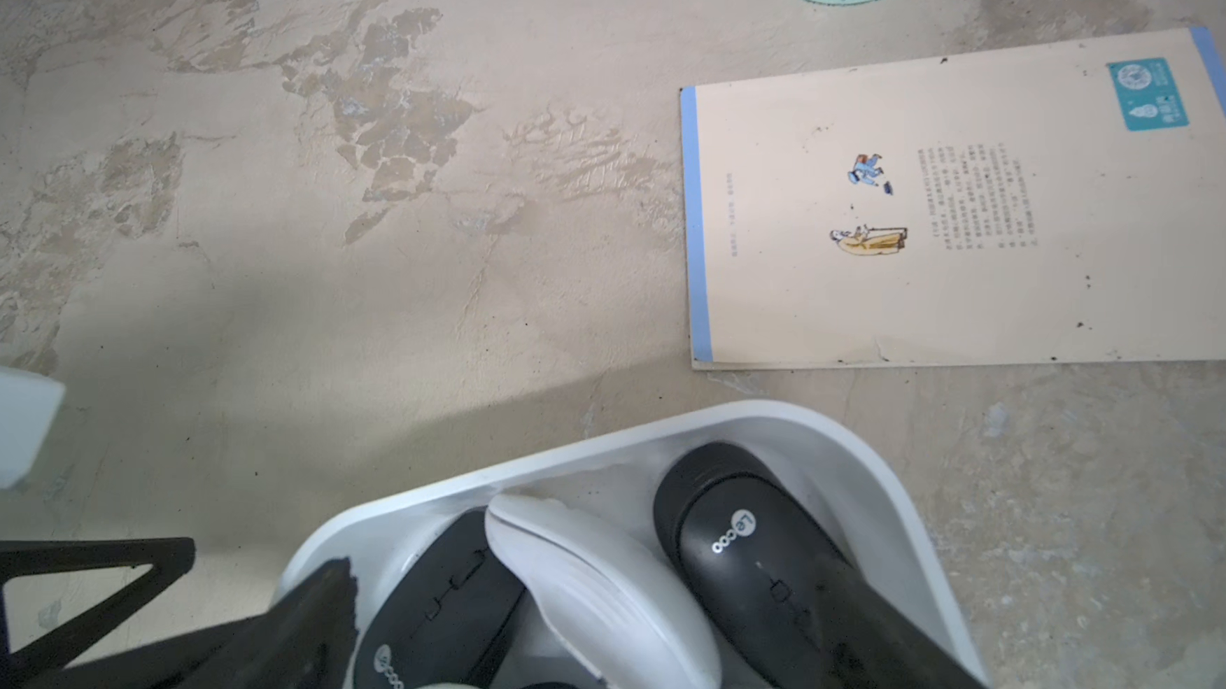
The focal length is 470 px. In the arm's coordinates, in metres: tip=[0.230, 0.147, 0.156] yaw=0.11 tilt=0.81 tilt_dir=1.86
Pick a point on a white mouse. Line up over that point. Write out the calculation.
White mouse: at (621, 612)
Going straight down, the gripper lands at: (622, 556)
Error right in the picture ≈ -0.001 m
Error up in the picture ≈ -0.015 m
Picture right, in the arm's axes = (cos(yaw), sin(yaw)) = (cos(0.11), sin(0.11)) = (0.994, 0.110)
Picture up, in the arm's axes = (-sin(yaw), cos(yaw)) = (-0.110, 0.994)
Move = error right * picture right + error up * picture up = -0.001 * (0.994, 0.110) + (-0.015) * (-0.110, 0.994) = (0.001, -0.015) m
Target = tip + move = (0.230, 0.147) + (0.001, -0.015) = (0.231, 0.132) m
Distance to move = sqrt(0.001^2 + (-0.015)^2) = 0.015 m
Lined up already (within 0.02 m)? 0.015 < 0.02, so yes
